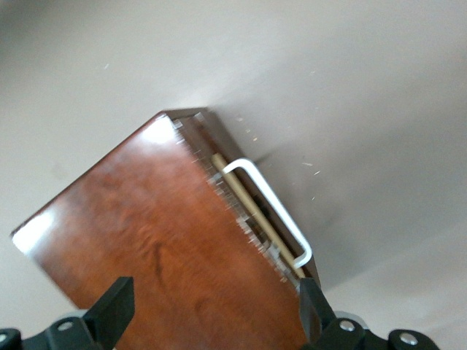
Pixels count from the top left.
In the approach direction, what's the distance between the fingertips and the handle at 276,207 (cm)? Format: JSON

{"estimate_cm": 19.2}

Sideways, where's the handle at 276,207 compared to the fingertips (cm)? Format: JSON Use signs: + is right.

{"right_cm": 6.1}

